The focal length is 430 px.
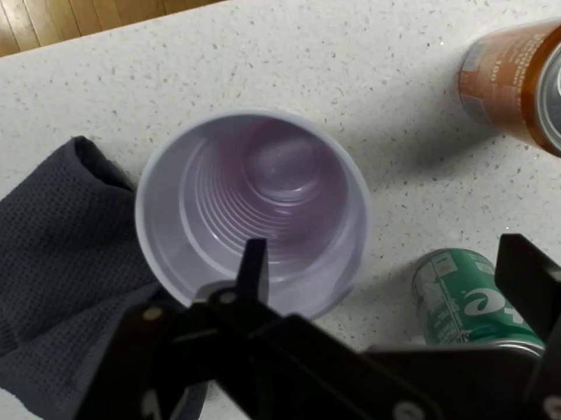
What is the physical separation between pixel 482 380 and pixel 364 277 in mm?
220

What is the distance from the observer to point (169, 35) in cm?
27.1

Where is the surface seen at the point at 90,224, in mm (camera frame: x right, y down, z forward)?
(-122, 9, 284)

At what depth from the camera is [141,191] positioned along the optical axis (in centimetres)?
16.8

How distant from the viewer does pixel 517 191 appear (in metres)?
0.271

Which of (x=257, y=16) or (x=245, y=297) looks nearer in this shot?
(x=245, y=297)

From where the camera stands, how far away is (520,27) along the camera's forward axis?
0.203 meters

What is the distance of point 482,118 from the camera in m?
0.227

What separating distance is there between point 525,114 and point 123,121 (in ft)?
0.788

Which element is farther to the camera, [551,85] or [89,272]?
[89,272]

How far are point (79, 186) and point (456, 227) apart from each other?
24.3 cm

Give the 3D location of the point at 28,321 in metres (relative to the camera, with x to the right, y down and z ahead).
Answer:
(-0.169, 0.075, 0.297)

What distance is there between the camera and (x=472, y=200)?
0.909ft

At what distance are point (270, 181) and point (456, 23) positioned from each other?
5.77 inches

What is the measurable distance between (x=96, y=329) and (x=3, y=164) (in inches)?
5.24

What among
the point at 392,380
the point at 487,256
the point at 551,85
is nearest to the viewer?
the point at 392,380

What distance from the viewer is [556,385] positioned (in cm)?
7.1

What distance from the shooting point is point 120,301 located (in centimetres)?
29.3

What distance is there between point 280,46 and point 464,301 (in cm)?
18.4

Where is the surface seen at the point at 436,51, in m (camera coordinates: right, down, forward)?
(0.095, -0.097, 0.256)

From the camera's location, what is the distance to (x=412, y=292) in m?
0.290

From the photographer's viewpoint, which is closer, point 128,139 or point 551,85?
point 551,85

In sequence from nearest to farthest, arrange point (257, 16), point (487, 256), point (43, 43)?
1. point (257, 16)
2. point (487, 256)
3. point (43, 43)
